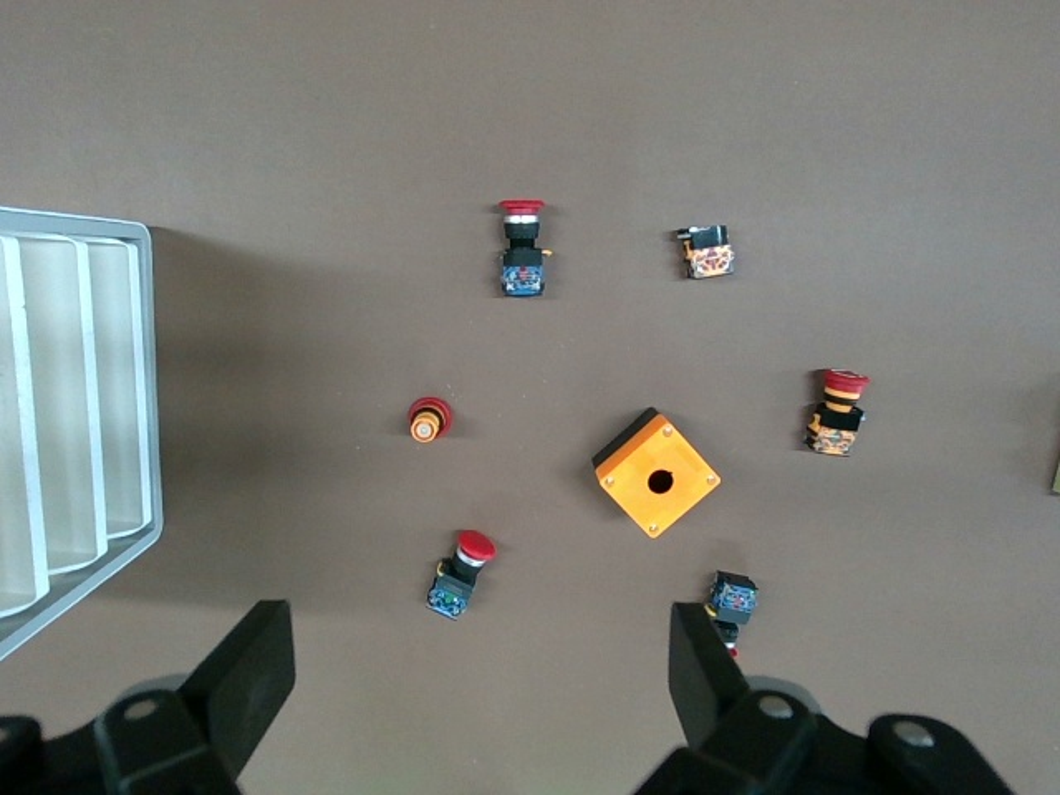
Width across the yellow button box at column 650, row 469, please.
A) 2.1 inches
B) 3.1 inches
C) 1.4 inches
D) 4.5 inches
B) 3.1 inches
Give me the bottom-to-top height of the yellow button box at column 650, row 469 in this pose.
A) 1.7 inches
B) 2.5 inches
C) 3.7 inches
B) 2.5 inches
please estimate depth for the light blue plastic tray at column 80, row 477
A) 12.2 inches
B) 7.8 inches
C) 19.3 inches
C) 19.3 inches
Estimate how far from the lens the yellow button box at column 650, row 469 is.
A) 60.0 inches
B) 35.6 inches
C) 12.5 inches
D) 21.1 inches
D) 21.1 inches
